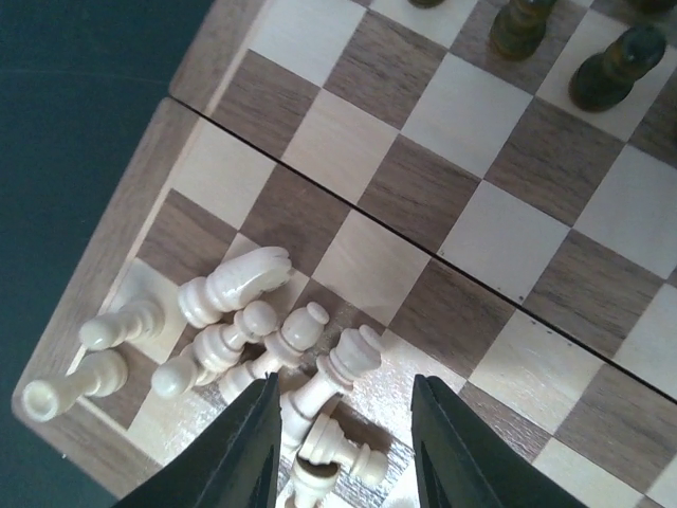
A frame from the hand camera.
viewer distance to pixel (516,91): 13 centimetres
camera-to-pixel (380,326) distance: 14 centimetres
pixel (50,232) depth beyond pixel (553,118): 6 centimetres
more remote of pixel (662,344) and pixel (28,185): pixel (28,185)
spatial distance pixel (50,232) to pixel (674,233): 24 centimetres
